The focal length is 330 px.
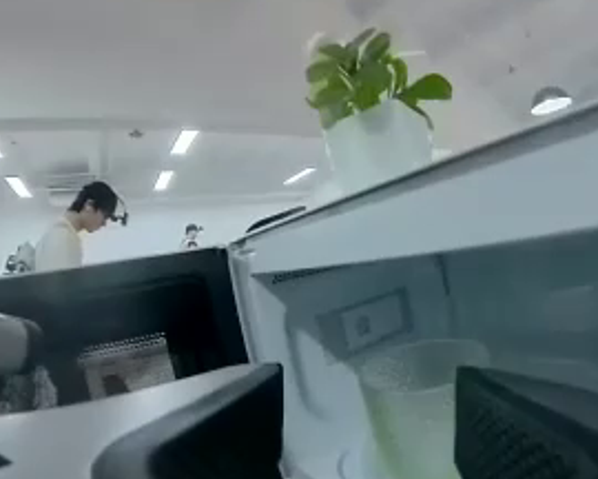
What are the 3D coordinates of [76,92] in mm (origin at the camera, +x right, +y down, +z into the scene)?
(-1732, -1056, 2261)

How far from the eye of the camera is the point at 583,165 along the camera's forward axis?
6.7 cm

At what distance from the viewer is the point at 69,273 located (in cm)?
24.5

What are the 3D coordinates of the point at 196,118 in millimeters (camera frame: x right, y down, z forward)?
(-894, -996, 2734)

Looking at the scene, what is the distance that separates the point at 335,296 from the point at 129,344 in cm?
19.4

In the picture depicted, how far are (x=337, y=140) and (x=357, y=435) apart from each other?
26.5 cm

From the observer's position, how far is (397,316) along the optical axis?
1.278 feet

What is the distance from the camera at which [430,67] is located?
13.142ft

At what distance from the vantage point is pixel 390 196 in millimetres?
133

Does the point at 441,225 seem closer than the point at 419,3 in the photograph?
Yes

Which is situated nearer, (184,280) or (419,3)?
(184,280)

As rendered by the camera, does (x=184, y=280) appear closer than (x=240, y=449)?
No

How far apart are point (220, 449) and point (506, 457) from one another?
0.067m

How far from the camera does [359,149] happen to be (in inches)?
8.83

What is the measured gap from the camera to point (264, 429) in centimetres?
8.8

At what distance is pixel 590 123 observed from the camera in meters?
0.063

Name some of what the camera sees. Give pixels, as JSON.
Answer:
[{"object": "pale green translucent cup", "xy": [417, 435]}]

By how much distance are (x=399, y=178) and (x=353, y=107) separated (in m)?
0.116
